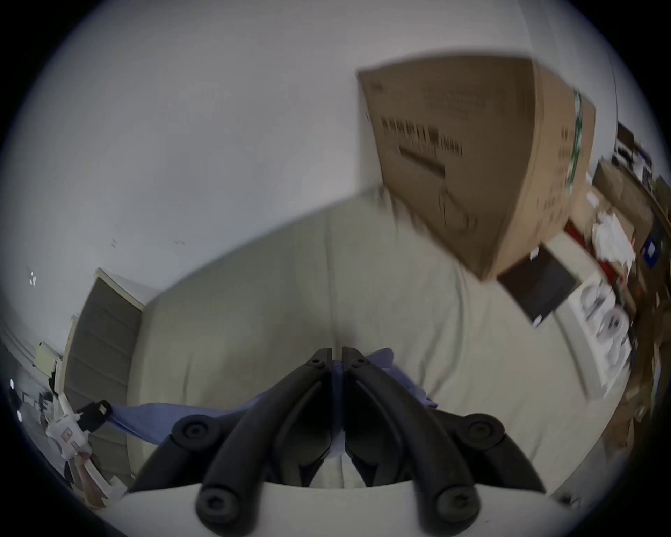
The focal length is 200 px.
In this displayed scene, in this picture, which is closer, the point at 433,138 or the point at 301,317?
the point at 433,138

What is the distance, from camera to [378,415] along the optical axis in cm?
5.9

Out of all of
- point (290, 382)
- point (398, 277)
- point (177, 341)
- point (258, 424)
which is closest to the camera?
point (258, 424)

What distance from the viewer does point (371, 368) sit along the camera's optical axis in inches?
3.28

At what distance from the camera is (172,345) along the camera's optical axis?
509 millimetres

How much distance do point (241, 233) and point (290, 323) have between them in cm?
49.1

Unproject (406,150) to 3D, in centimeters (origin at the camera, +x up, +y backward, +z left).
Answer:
(30.6, -43.7, -18.6)

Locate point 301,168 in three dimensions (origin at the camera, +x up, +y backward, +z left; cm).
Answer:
(36.8, -66.3, 12.5)

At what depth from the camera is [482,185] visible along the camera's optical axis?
27.2 centimetres

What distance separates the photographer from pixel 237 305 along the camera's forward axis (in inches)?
21.20

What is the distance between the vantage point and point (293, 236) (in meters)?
0.67

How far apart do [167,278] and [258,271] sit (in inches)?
22.35

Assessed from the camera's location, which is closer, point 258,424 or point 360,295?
point 258,424

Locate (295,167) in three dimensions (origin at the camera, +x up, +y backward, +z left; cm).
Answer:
(36.8, -65.4, 14.4)

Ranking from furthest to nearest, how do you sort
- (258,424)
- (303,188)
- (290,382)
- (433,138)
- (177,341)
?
(303,188), (177,341), (433,138), (290,382), (258,424)

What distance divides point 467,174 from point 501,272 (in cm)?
25.5

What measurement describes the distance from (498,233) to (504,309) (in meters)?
0.18

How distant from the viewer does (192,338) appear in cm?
50.4

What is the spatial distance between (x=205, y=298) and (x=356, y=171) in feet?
2.47

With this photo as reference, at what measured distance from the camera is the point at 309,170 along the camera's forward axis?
0.68 metres

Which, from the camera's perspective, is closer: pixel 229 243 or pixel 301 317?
pixel 301 317

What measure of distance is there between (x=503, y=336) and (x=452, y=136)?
0.40 metres

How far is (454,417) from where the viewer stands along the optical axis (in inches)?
2.01
